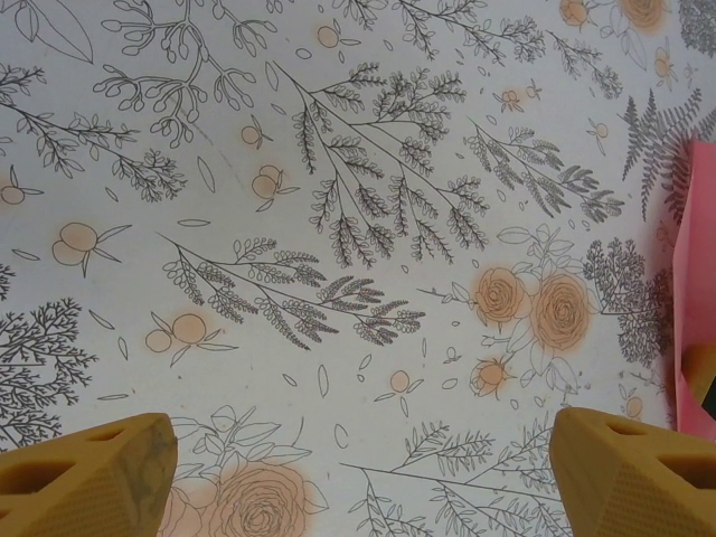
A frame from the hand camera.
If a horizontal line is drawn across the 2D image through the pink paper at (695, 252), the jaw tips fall below it.
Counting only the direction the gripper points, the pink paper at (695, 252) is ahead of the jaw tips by 17.2 cm.
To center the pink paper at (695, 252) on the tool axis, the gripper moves 20.0 cm to the right and 3.1 cm down.
